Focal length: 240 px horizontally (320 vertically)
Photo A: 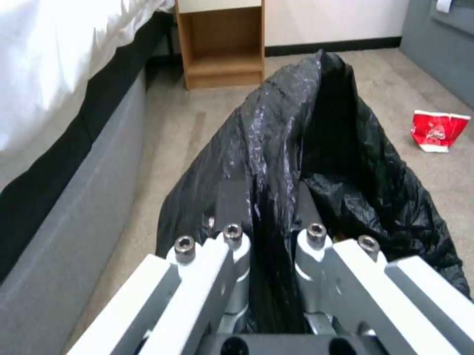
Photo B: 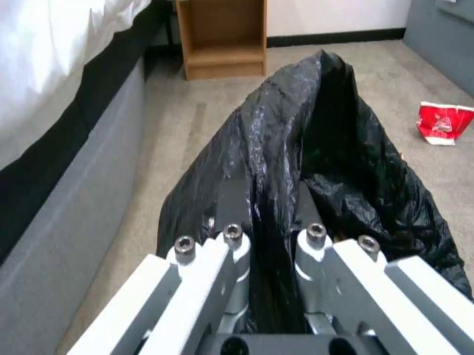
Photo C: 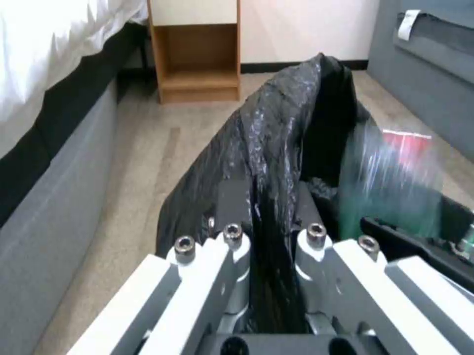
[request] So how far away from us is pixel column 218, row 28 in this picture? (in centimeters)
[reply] 131.6 cm
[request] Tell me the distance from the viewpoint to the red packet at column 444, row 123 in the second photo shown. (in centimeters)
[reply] 75.4 cm
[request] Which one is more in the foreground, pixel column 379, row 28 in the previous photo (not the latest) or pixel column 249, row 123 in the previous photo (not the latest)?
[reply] pixel column 249, row 123 in the previous photo (not the latest)
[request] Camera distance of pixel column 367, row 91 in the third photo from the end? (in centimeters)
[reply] 108.9 cm
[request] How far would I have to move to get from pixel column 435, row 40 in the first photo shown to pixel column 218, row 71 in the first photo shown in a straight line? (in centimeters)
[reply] 101.1 cm
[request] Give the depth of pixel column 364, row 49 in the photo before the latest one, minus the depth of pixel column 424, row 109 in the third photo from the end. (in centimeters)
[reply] 35.4 cm
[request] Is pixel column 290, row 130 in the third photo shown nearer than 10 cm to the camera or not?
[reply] nope
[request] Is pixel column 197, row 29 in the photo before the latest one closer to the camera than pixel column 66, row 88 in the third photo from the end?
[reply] nope
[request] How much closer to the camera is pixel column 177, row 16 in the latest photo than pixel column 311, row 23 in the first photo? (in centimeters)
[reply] 34.4 cm
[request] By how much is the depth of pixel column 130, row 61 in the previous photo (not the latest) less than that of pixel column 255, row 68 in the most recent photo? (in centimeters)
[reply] 67.8 cm
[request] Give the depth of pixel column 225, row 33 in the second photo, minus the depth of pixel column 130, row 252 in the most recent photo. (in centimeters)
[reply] 75.0 cm
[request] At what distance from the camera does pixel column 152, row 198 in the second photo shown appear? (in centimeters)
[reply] 69.0 cm
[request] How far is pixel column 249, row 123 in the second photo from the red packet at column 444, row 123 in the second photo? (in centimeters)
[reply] 89.7 cm
